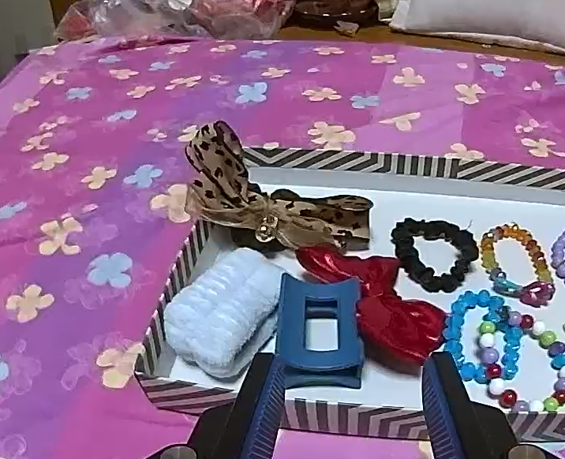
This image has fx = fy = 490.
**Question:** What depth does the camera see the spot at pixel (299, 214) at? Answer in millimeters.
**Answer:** 335 millimeters

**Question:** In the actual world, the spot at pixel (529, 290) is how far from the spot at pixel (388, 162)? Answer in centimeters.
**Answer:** 15.4 centimeters

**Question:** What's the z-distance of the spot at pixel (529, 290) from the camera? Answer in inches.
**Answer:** 11.4 inches

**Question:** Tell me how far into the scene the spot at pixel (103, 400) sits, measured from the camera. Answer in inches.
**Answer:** 10.6 inches

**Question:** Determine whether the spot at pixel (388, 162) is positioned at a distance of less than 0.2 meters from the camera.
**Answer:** no

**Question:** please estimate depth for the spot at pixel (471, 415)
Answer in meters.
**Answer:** 0.087 meters

